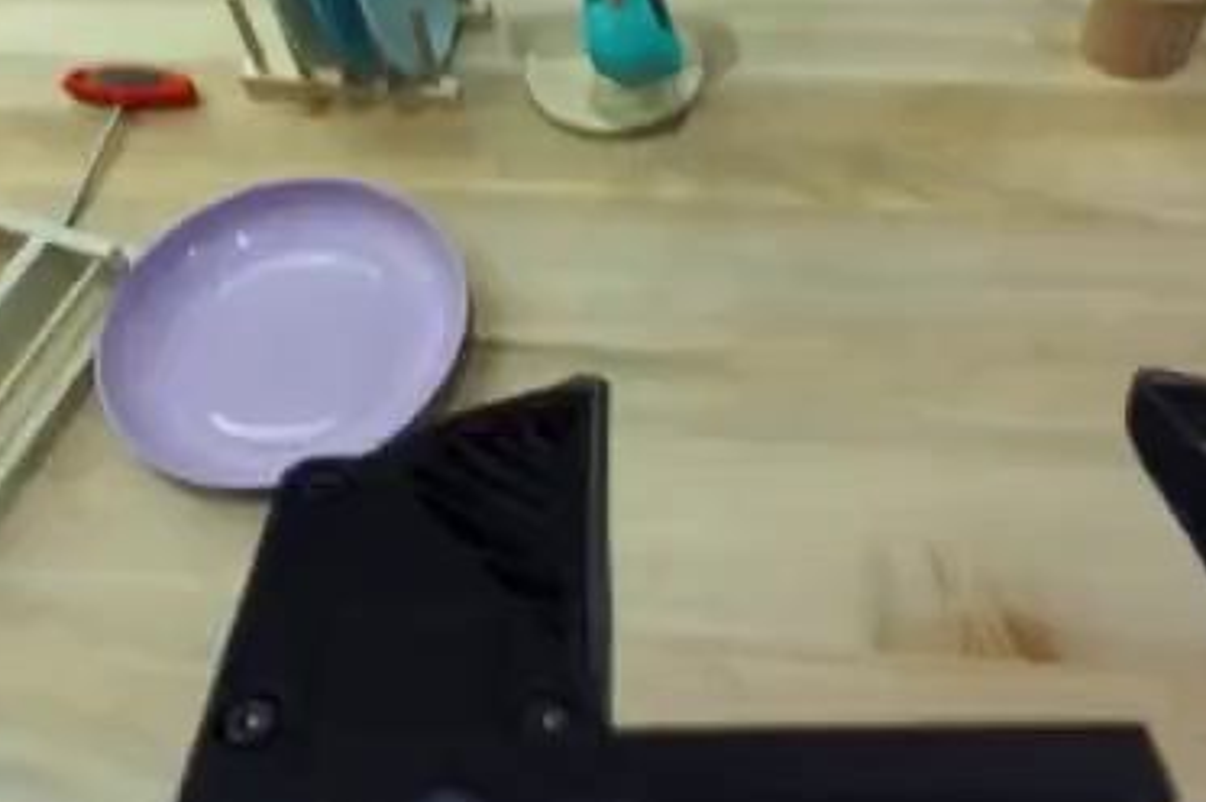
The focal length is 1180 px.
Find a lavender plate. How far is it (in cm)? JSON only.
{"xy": [279, 344], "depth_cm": 56.6}
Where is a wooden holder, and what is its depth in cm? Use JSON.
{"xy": [1149, 17], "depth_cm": 60.9}
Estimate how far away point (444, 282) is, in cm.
56.9
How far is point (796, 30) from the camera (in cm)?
67.7
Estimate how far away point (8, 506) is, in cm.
52.4
